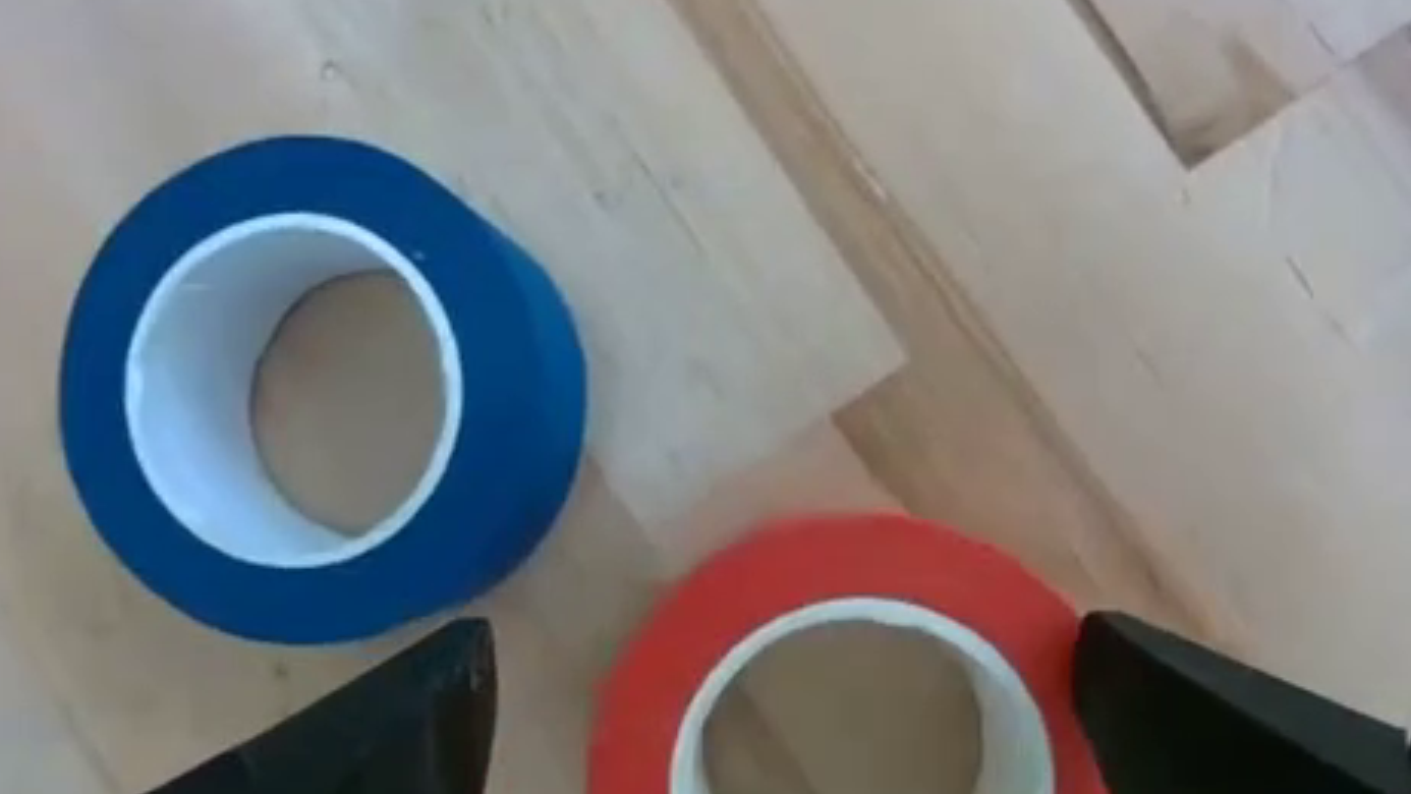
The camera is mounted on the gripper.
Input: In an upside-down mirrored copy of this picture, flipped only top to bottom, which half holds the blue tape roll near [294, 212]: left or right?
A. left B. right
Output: A. left
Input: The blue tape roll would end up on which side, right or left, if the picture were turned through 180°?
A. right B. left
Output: A. right
